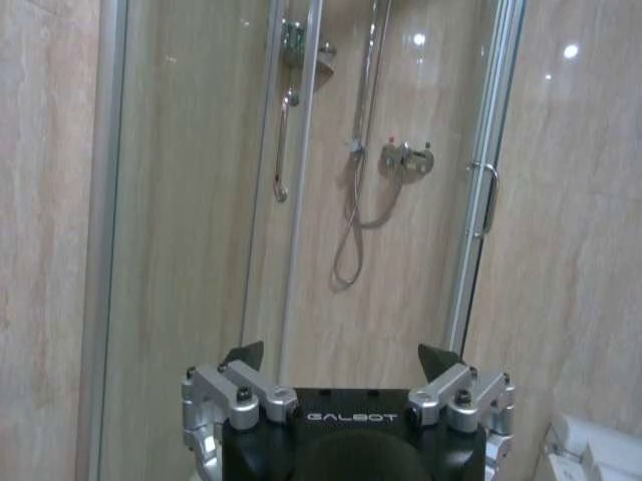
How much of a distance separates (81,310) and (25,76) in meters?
0.380

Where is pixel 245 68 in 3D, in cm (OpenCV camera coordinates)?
(-25.3, -41.4, 101.9)

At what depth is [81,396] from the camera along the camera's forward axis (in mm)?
779

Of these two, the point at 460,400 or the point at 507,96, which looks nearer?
the point at 460,400

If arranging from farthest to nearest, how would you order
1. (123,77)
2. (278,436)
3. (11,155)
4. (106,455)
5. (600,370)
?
(600,370) → (106,455) → (123,77) → (11,155) → (278,436)

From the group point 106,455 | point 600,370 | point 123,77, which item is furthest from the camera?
point 600,370

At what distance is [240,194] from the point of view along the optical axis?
3.820ft

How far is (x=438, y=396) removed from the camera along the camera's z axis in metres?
0.135

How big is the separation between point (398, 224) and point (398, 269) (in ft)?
0.420

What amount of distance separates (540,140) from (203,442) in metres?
1.319

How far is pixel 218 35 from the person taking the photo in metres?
0.931

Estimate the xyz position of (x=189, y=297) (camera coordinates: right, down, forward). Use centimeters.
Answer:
(-42.4, 12.1, 100.6)

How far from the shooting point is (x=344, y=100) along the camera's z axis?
1303 millimetres

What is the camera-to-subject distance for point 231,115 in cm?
106.7

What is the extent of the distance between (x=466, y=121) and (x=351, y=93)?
0.440 meters

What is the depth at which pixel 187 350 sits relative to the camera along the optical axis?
102.5 centimetres

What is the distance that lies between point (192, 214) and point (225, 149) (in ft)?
0.660

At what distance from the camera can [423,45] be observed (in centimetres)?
122.6

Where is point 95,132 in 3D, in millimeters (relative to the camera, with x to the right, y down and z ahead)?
(-521, -190, 735)

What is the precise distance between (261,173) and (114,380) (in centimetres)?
70.6

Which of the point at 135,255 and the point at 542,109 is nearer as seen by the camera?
the point at 135,255

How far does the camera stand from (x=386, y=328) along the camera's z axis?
1.280m

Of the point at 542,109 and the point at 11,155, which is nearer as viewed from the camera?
the point at 11,155
